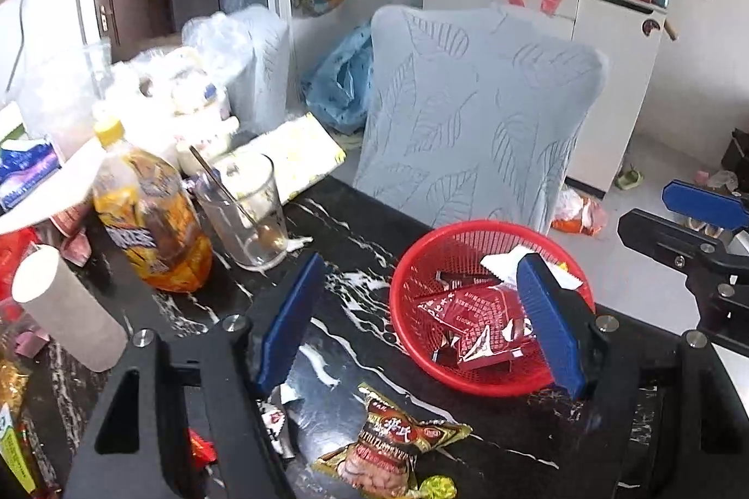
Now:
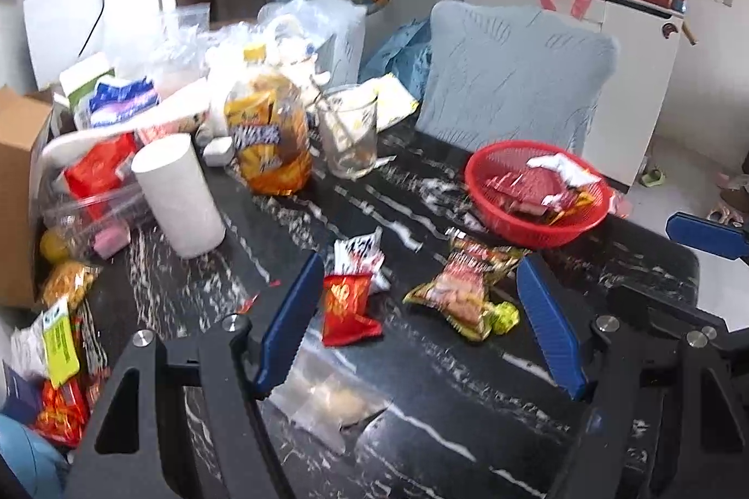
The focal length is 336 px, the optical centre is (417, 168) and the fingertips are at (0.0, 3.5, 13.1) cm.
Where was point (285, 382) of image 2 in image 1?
out of view
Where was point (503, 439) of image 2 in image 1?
out of view
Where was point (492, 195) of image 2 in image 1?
[426, 329]
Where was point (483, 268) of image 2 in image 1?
[404, 454]
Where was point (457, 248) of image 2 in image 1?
[370, 423]
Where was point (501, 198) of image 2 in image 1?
[438, 335]
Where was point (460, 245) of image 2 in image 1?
[374, 419]
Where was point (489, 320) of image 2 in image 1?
out of view
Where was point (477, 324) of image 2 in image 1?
out of view
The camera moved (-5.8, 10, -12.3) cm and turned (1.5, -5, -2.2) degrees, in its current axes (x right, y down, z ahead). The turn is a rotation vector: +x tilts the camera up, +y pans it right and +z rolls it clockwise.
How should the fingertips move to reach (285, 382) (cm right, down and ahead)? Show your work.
In image 1: out of view, so can't triangulate
Depth by eye: about 22.3 cm
Right of the camera: about -11.0 cm
Down from the camera: about 17.9 cm
Offset = (right, down, depth) - fingertips = (-11.0, 17.9, 22.3) - (0.0, 3.5, 13.1) = (-11.0, 14.4, 9.2) cm
Would closing now pinch that exact spot? no
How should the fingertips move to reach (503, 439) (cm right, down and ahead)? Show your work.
In image 1: out of view, so can't triangulate
Depth by eye: about 18.8 cm
Right of the camera: about 6.6 cm
Down from the camera: about 20.7 cm
Offset = (right, down, depth) - fingertips = (6.6, 20.7, 18.8) - (0.0, 3.5, 13.1) = (6.6, 17.2, 5.7) cm
Would closing now pinch that exact spot? no
